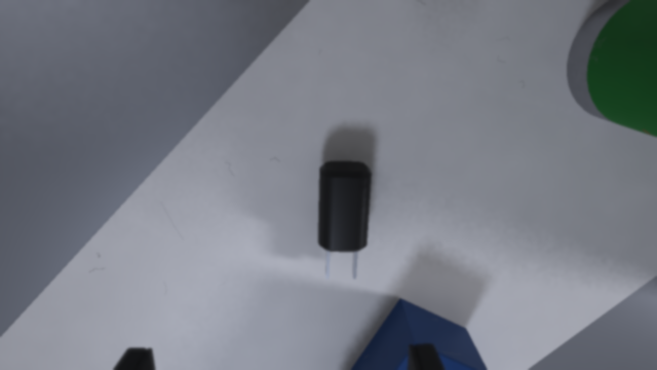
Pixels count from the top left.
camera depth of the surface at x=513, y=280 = 0.23 metres
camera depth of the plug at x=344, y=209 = 0.19 metres
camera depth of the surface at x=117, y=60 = 0.18 metres
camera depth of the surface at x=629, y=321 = 0.24 metres
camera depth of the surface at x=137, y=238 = 0.21 metres
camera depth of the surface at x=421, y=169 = 0.20 metres
